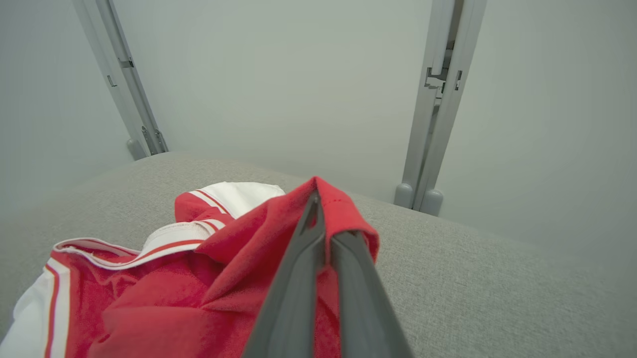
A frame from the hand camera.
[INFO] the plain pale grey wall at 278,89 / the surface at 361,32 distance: 25.1 centimetres
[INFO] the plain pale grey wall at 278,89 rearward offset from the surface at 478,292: 42.6 centimetres
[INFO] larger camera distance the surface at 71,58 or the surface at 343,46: The surface at 71,58
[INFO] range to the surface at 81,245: 21.7 centimetres
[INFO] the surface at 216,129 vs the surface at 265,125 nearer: The surface at 265,125
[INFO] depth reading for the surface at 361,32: 48.6 centimetres
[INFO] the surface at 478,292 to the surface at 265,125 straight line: 64.4 centimetres
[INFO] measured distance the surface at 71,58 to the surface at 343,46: 79.9 centimetres
